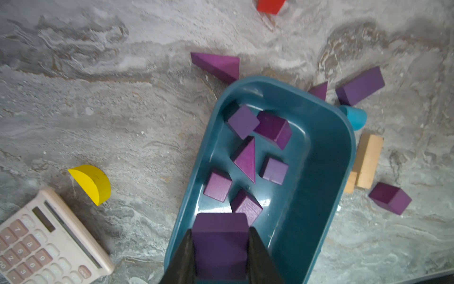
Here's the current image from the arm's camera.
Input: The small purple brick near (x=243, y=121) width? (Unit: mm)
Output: That'd be about 32 millimeters.
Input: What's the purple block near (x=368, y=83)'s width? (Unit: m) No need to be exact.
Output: About 0.03 meters.
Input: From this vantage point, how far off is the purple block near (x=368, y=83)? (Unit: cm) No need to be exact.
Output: Depth: 22 centimeters.
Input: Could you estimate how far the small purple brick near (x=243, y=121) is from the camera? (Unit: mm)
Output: About 191 millimeters.
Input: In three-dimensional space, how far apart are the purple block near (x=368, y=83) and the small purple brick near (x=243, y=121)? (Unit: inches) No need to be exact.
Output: Somewhere around 7 inches.
